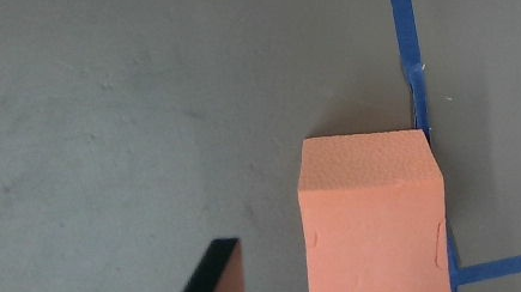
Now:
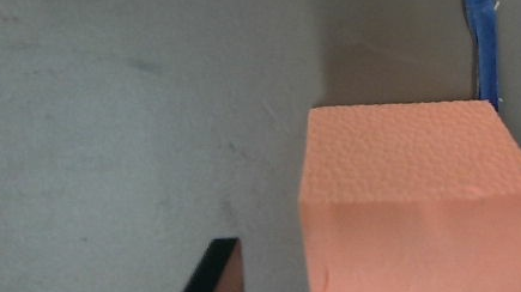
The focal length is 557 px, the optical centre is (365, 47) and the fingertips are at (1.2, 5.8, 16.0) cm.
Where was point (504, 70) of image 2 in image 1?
[432, 108]
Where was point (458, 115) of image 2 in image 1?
[400, 139]
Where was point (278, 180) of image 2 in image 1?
[283, 188]
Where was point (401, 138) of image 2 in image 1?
[361, 154]
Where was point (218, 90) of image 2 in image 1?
[243, 129]
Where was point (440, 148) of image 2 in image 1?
[384, 159]
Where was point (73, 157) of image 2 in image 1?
[145, 178]
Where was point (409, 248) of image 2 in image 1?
[364, 218]
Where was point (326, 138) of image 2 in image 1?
[314, 156]
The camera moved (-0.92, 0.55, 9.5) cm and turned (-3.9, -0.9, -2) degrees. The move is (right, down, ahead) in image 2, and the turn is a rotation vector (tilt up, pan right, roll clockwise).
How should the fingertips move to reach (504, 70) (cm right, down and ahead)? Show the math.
Match in image 1: (432, 108)
Lens distortion: small
Corrected for the turn = (432, 108) rotated by (3.9, 0.9, 2) degrees = (439, 72)
Disparity in x = 439 - 504 = -65 px
Pixels from centre = 439 - 365 = 74 px
Depth = (focal length * move right - pixels from centre * move ahead) / disparity = (557 * (-0.92) - 74 * 9.5) / (-65) = (-512.44 - 703) / (-65) = -1215.44 / (-65) = 18.7 cm
Right of the camera = (x - centre x) * depth / focal length = (504 - 365) * 18.7 / 557 = 4.7 cm
Down from the camera = (y - centre y) * depth / focal length = (70 - 47) * 18.7 / 557 = 0.8 cm
Offset = (right, down, depth) - fingertips = (4.7, 0.8, 18.7) - (1.2, 5.8, 16.0) = (3.5, -5.0, 2.7) cm
Between the fingers? no
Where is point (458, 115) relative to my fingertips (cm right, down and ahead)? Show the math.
Match in image 1: (400, 139)
Lens distortion: small
Corrected for the turn = (400, 139) rotated by (3.9, 0.9, 2) degrees = (406, 102)
Disparity in x = 406 - 458 = -52 px
Pixels from centre = 406 - 365 = 41 px
Depth = (focal length * move right - pixels from centre * move ahead) / disparity = (557 * (-0.92) - 41 * 9.5) / (-52) = (-512.44 - 389.5) / (-52) = -901.94 / (-52) = 17.3 cm
Right of the camera = (x - centre x) * depth / focal length = (458 - 365) * 17.3 / 557 = 2.9 cm
Down from the camera = (y - centre y) * depth / focal length = (115 - 47) * 17.3 / 557 = 2.1 cm
Offset = (right, down, depth) - fingertips = (2.9, 2.1, 17.3) - (1.2, 5.8, 16.0) = (1.7, -3.7, 1.3) cm
Between the fingers? no
